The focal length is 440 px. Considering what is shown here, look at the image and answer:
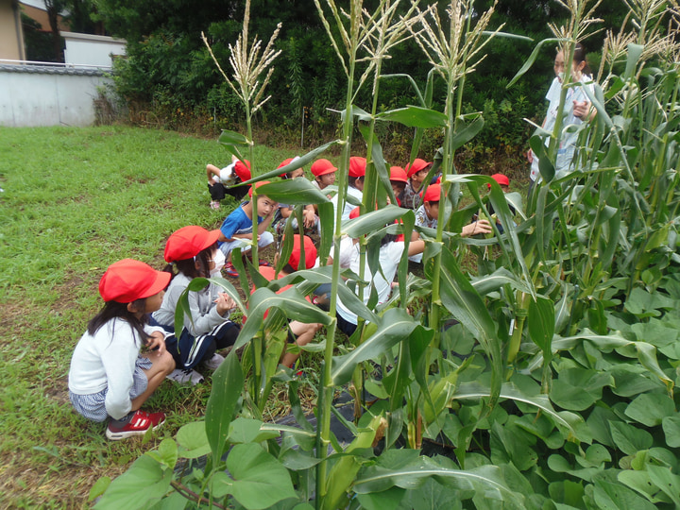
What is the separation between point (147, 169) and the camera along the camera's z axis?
5.95 m

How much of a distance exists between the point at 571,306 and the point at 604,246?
1.51 feet

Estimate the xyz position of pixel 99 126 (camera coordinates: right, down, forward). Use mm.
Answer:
(-5443, -2919, 10008)

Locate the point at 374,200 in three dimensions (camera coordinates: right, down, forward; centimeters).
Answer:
(12, -19, 157)

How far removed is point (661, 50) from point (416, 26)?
5.46 meters

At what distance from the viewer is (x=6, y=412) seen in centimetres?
220

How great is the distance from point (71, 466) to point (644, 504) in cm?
215

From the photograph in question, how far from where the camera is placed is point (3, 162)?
5738 mm

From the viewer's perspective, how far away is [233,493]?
0.91m

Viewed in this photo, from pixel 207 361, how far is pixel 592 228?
216cm

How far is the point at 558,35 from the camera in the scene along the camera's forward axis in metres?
1.80

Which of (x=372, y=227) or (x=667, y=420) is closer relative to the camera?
(x=372, y=227)

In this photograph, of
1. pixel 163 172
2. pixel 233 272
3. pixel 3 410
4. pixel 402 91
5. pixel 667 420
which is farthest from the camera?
pixel 402 91

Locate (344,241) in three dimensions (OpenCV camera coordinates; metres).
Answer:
(0.03, -0.09, 2.80)

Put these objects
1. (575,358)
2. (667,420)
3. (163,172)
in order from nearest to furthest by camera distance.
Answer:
(667,420), (575,358), (163,172)

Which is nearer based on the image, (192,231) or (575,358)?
(575,358)

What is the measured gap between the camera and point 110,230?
4129mm

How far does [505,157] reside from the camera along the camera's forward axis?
6.69 metres

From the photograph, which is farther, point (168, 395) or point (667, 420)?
point (168, 395)

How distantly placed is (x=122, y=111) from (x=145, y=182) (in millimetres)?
6357

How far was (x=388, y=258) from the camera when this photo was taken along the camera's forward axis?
2.62m

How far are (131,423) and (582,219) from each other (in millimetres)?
2481

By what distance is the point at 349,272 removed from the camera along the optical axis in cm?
140
